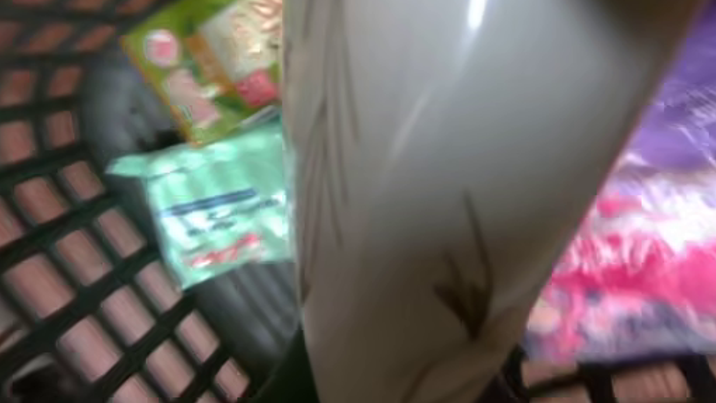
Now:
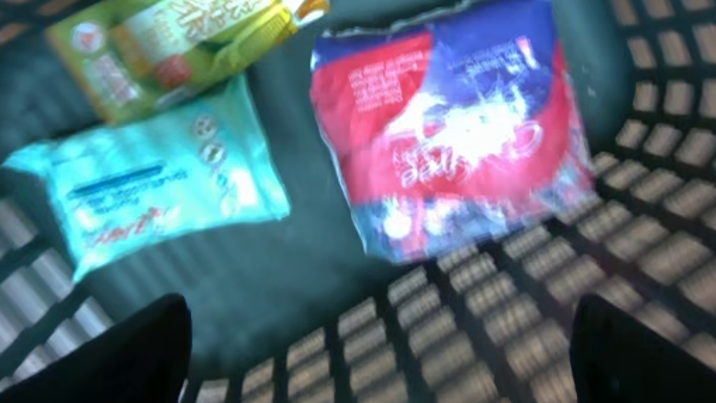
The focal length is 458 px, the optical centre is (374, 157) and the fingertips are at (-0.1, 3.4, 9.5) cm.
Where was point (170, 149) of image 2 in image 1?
[262, 173]
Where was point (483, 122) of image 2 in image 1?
[711, 201]
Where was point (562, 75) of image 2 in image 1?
out of view
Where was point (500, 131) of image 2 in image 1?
out of view
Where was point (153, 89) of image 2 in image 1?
[238, 108]
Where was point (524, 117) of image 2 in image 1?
out of view
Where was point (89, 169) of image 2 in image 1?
[181, 187]
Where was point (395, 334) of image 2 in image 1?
out of view
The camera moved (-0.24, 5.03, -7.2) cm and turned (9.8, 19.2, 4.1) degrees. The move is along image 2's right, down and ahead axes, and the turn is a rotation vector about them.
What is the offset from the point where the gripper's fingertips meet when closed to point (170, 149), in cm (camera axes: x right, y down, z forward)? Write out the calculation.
In image 1: (262, 173)
Lens distortion: small
With the camera's turn undone = (262, 173) rotated by (-9.8, -19.2, -4.1) degrees = (76, 278)
Disparity in y = 278 - 149 = 129 px
Pixels from centre = 278 - 157 = 121 px
Depth = (focal length * move down - pixels from centre * move ahead) / disparity = (458 * 5.03 - 121 * (-7.2)) / 129 = (2303.74 - (-871.2)) / 129 = 3174.94 / 129 = 24.6 cm
Right of the camera = (x - centre x) * depth / focal length = (170 - 374) * 24.6 / 458 = -11.0 cm
Down from the camera = (y - centre y) * depth / focal length = (149 - 157) * 24.6 / 458 = -0.4 cm
Offset = (right, down, depth) - fingertips = (-11.0, -0.4, 24.6) - (-0.1, 3.4, 9.5) = (-10.9, -3.8, 15.1) cm
Between the fingers? no
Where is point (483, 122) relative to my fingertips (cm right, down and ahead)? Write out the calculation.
In image 1: (711, 201)
Lens distortion: small
With the camera's turn undone = (711, 201) rotated by (-9.8, -19.2, -4.1) degrees = (525, 253)
Disparity in y = 253 - 122 = 131 px
Pixels from centre = 253 - 157 = 96 px
Depth = (focal length * move down - pixels from centre * move ahead) / disparity = (458 * 5.03 - 96 * (-7.2)) / 131 = (2303.74 - (-691.2)) / 131 = 2994.94 / 131 = 22.9 cm
Right of the camera = (x - centre x) * depth / focal length = (483 - 374) * 22.9 / 458 = 5.5 cm
Down from the camera = (y - centre y) * depth / focal length = (122 - 157) * 22.9 / 458 = -1.8 cm
Offset = (right, down, depth) - fingertips = (5.5, -1.8, 22.9) - (-0.1, 3.4, 9.5) = (5.6, -5.2, 13.4) cm
Between the fingers? no
